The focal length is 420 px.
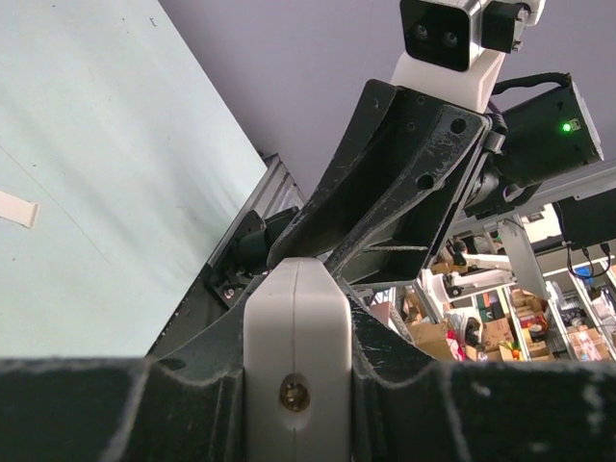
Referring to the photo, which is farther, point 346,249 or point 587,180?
point 587,180

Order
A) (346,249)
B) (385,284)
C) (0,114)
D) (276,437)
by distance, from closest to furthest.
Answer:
(276,437) → (346,249) → (385,284) → (0,114)

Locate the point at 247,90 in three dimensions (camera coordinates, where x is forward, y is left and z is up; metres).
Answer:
(0.809, 0.118, 0.274)

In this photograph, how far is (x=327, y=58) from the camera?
29.59 inches

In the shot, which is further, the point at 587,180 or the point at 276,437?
the point at 587,180

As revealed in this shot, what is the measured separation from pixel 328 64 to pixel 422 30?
0.57 meters

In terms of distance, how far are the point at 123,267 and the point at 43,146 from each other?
0.484ft

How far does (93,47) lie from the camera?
53.2 cm

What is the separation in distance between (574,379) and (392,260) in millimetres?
208

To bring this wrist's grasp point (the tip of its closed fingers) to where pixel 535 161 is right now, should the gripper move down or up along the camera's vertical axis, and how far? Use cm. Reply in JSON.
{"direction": "up", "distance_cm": 6.5}

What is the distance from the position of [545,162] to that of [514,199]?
0.257 ft

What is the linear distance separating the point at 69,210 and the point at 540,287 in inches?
46.45

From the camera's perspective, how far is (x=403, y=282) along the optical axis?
24.2 centimetres

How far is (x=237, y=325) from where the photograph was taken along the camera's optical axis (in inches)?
3.86

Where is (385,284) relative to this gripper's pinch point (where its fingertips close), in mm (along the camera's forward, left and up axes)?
(84, -45, -11)

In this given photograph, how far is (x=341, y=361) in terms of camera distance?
71mm

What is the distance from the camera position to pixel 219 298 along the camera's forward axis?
0.57m

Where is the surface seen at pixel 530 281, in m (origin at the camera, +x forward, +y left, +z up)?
(1.177, -0.636, -0.144)

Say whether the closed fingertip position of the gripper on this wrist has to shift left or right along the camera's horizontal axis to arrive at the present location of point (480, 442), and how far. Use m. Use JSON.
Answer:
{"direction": "right", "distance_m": 0.017}

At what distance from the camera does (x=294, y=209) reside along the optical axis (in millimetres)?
572

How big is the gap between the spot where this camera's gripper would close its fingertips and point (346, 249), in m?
0.05

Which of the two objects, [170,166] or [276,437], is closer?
[276,437]

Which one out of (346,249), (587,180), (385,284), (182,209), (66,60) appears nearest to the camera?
(346,249)

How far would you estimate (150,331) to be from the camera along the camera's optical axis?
1.502 ft

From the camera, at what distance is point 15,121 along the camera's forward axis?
1.328 feet

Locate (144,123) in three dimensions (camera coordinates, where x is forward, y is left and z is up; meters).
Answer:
(0.566, 0.224, 0.147)

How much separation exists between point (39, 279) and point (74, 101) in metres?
0.22
